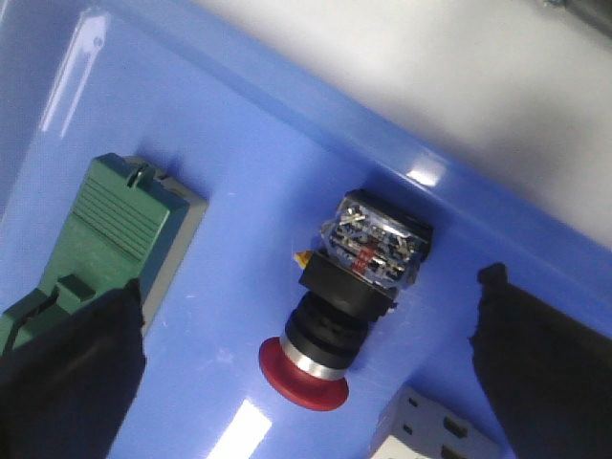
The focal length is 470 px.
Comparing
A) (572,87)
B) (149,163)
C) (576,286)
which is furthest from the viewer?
(149,163)

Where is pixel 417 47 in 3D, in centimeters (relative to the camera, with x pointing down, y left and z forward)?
(-6.0, -4.2, 17.7)

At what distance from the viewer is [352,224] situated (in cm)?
16.2

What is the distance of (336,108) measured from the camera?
0.160 metres

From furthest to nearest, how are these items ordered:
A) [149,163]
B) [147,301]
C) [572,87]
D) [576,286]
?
[147,301]
[149,163]
[572,87]
[576,286]

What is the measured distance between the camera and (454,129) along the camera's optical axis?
0.176m

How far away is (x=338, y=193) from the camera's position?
0.629 feet

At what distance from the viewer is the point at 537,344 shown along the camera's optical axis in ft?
0.280

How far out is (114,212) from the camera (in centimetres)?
19.4

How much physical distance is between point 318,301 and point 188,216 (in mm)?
69

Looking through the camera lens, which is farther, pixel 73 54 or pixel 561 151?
pixel 73 54

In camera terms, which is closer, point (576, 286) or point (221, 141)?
point (576, 286)

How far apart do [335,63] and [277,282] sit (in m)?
0.096

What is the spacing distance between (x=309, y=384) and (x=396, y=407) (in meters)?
0.034

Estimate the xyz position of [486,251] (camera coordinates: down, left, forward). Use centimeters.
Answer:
(1.6, -6.7, 17.5)

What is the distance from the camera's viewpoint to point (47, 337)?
8.0 cm

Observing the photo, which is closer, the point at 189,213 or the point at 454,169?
the point at 454,169

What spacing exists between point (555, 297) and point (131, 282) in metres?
0.143

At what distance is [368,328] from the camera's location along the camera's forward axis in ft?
0.639

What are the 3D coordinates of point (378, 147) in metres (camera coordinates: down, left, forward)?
(-0.020, -0.024, 0.158)

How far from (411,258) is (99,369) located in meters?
0.104

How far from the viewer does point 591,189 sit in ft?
0.537

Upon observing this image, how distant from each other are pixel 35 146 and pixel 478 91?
21.1 cm
